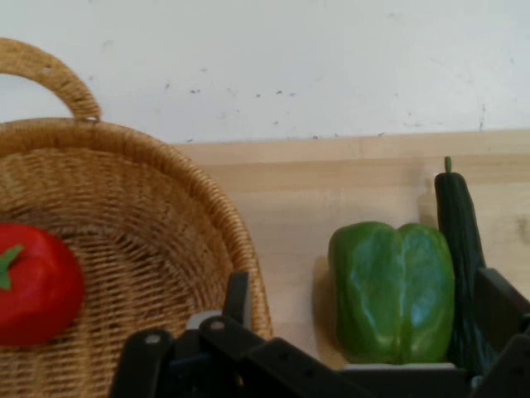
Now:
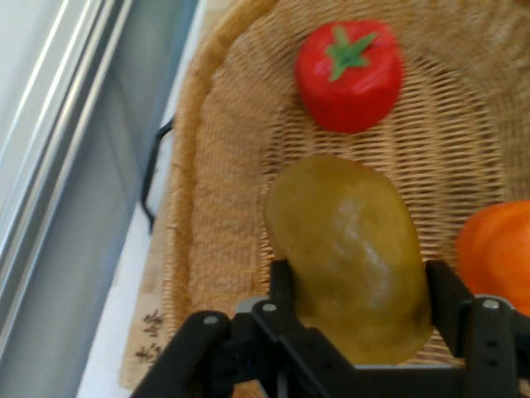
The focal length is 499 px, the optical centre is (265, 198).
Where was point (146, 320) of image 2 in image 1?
out of view
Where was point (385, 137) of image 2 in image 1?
[79, 340]
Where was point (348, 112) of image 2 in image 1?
[7, 337]
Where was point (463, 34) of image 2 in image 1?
[161, 217]
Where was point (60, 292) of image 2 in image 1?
out of view
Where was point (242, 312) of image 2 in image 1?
on the gripper
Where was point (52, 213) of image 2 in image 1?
out of view
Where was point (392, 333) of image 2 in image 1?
out of view
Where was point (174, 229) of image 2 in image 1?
out of view
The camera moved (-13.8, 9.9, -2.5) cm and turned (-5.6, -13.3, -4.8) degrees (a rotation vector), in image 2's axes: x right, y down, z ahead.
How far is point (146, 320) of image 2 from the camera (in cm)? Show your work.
Match in image 1: out of view, so can't triangulate
Depth by eye: about 38.3 cm
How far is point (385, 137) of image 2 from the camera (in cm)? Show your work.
Match in image 1: (79, 340)
Lens distortion: small
Corrected for the turn = (79, 340) rotated by (5.6, 13.3, 4.8) degrees = (197, 272)
Parallax in x = 197 - 385 = -188 px
Pixels from centre = 197 - 265 = -68 px
Depth = (focal length * move right - pixels from centre * move ahead) / parallax = (499 * (-13.8) - (-68) * (-2.5)) / (-188) = (-6886.2 - 170) / (-188) = -7056.2 / (-188) = 37.5 cm
